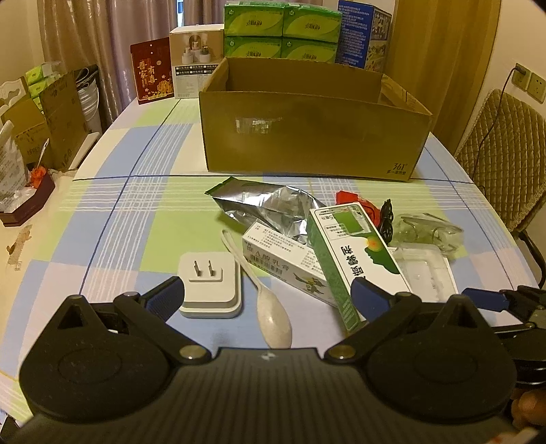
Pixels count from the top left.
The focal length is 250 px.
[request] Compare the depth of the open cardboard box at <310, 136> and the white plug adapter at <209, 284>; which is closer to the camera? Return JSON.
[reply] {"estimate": "white plug adapter"}
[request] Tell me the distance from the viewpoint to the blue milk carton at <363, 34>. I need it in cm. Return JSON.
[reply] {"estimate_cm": 46}
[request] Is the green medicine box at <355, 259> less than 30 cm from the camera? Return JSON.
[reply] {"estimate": true}
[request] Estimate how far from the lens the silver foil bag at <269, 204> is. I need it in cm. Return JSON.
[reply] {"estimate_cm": 28}
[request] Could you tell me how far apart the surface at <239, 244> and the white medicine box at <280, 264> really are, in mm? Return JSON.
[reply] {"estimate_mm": 69}
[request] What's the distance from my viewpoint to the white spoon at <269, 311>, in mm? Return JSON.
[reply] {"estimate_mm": 210}
